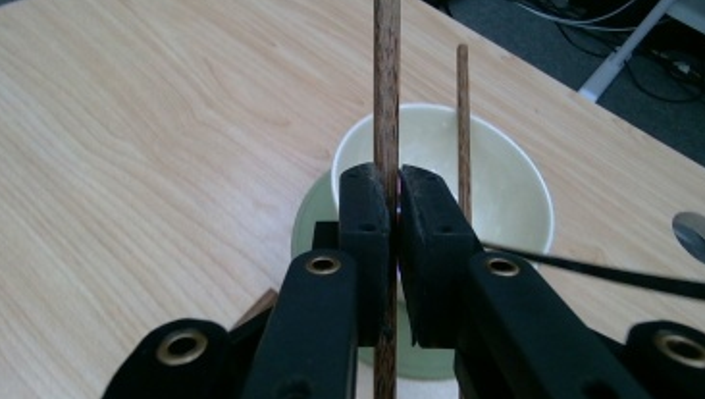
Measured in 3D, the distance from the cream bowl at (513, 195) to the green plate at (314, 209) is 124 mm.
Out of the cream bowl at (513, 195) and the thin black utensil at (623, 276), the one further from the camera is the cream bowl.
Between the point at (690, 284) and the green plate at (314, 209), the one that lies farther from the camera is the green plate at (314, 209).
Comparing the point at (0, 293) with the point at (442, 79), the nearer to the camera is the point at (0, 293).
